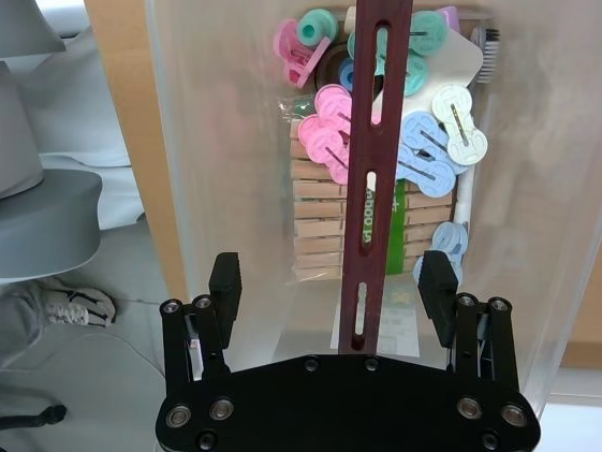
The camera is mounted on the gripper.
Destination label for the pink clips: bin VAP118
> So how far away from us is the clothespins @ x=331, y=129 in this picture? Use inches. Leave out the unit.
10
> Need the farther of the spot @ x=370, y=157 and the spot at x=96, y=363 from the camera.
spot at x=96, y=363
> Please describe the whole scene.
A black two-fingered gripper, with a dark red slotted bar between its fingers, is above a translucent container. In the container are pink, blue, teal and cream plastic clips, a clear packet of wooden clothespins and a brush. To the left are a gray floor, gray rounded furniture and someone's shoe.
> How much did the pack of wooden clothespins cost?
Can't tell from the photo
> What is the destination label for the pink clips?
Bin VAP118
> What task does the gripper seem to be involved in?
Picking or sorting items in a bin
